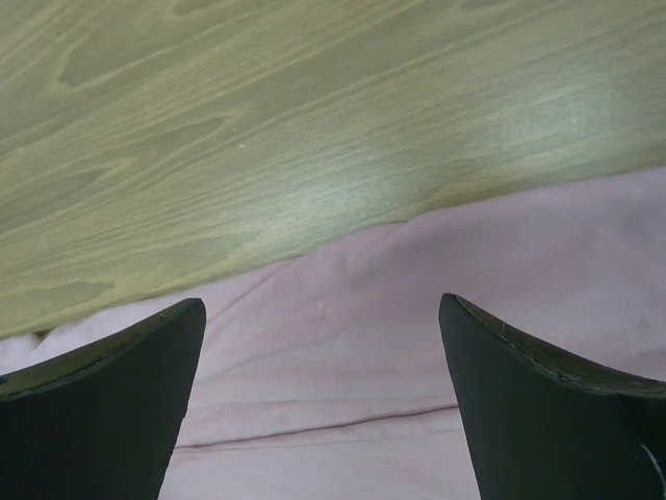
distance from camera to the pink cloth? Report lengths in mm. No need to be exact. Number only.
257

